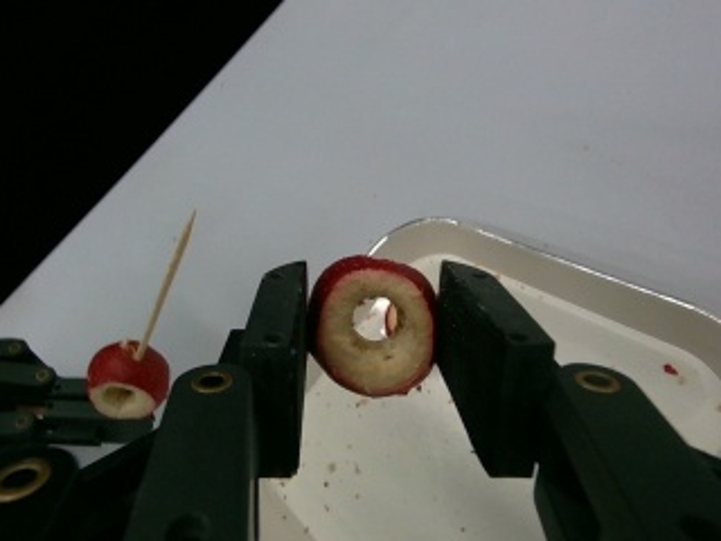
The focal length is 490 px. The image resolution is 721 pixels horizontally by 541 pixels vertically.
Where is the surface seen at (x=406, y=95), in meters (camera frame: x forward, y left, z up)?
(0.318, -0.029, 0.113)

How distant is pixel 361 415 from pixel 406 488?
0.035m

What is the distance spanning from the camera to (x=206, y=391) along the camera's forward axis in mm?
65

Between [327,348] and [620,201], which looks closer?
[327,348]

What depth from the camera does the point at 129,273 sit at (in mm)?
366

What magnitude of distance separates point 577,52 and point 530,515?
229 millimetres

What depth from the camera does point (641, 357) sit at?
0.170 metres

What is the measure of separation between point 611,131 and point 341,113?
0.587 ft

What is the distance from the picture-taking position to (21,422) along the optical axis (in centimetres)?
18.6

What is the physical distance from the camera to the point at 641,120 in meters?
0.224

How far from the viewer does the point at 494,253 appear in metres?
0.208

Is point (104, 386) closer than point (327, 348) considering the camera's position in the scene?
No

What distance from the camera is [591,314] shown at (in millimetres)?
185

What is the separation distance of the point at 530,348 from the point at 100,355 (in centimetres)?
16.7

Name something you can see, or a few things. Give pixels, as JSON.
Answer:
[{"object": "skewer", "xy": [165, 282]}]

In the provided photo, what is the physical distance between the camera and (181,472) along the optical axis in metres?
0.051

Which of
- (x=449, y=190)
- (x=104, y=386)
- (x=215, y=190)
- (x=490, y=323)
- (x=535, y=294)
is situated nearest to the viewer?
(x=490, y=323)

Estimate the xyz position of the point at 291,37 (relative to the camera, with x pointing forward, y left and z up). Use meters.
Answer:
(0.463, 0.066, 0.223)
